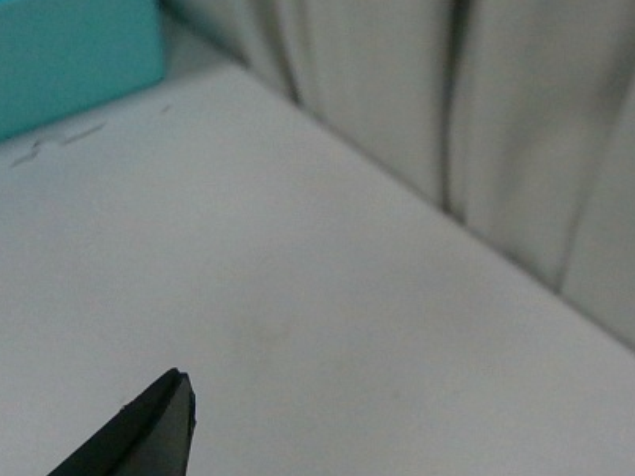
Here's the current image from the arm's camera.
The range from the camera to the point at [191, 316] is 15.9 in.
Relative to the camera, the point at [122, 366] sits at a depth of 14.9 in.
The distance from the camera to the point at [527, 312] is 15.2 in.
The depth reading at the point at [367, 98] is 15.8 in.
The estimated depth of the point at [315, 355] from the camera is 14.8 in.
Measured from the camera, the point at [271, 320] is 15.6 in away.
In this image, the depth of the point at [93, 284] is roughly 16.9 in.
